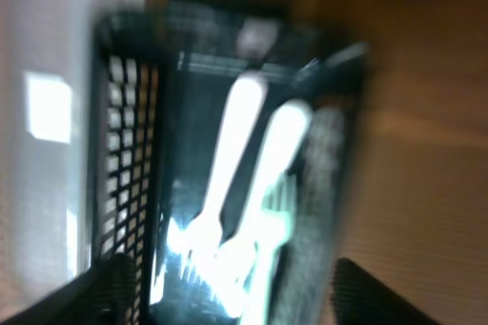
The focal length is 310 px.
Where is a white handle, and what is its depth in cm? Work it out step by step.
Location: (249, 88)
Opposite edges: (203, 207), (256, 71)
Span in the image = √((256 - 203)² + (207 - 71)²) = 146 px
True span ≈ 10.8 cm
Distance = focal length · true span / span in the image = 310 · 10.8 / 146 = 22.9 cm
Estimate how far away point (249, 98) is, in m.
0.217
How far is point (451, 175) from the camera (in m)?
0.222
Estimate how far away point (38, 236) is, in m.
0.265
